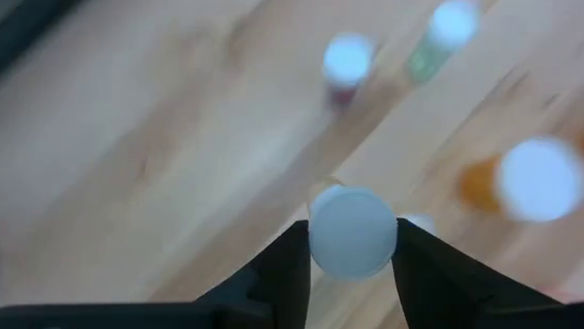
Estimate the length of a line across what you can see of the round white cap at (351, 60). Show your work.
Real size ≈ 2.7 cm
Endpoints: (325, 56), (371, 63)
Size in the image = √((371 − 325)² + (63 − 56)²) = 47 px
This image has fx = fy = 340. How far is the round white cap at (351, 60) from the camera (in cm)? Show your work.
Distance from the camera = focal length × real size / size in the image = 340 × 2.7 / 47 = 19.5 cm
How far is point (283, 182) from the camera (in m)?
0.252
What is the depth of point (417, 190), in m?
0.252
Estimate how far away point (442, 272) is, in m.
0.069
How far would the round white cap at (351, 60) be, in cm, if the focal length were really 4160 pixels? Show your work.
Distance from the camera = focal length × real size / size in the image = 4160 × 2.7 / 47 = 239.0 cm
